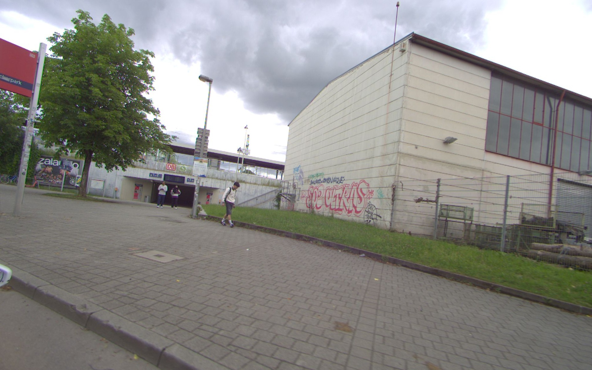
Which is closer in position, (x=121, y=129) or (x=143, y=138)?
(x=121, y=129)

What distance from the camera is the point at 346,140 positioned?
18746mm

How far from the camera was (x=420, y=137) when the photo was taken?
14.1 m

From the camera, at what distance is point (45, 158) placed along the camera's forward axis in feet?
98.9

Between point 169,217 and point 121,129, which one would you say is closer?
point 169,217

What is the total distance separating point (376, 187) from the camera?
14966 millimetres

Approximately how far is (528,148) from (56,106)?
79.6 feet

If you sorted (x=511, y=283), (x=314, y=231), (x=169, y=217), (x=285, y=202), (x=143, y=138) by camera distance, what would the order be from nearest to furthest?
(x=511, y=283) < (x=314, y=231) < (x=169, y=217) < (x=143, y=138) < (x=285, y=202)

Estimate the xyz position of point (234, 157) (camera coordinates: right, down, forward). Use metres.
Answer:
(-10.32, -5.65, 49.94)

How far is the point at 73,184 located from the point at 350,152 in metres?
28.9

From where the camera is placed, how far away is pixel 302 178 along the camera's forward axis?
25671mm

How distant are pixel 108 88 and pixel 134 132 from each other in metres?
2.57

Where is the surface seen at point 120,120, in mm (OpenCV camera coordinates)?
(-11267, -4496, 19393)

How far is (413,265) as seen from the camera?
6969 millimetres

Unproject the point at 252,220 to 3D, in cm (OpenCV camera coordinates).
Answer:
(-179, 104, 1204)

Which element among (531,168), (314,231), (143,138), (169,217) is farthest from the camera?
(143,138)

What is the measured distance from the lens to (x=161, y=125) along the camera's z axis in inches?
813

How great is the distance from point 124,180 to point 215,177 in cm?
958

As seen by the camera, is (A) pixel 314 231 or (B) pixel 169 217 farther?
(B) pixel 169 217

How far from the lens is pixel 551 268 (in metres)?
7.11

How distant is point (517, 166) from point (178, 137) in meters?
20.0

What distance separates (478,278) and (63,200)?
656 inches

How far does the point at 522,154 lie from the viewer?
16136mm
